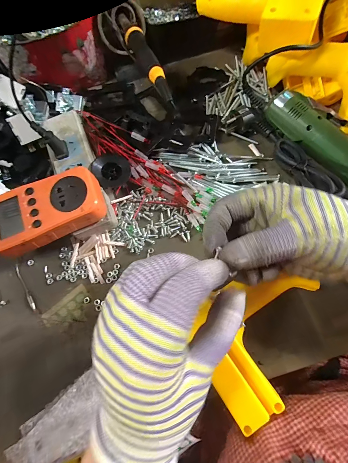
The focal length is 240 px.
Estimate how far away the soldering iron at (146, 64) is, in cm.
27.9
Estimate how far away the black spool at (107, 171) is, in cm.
31.2
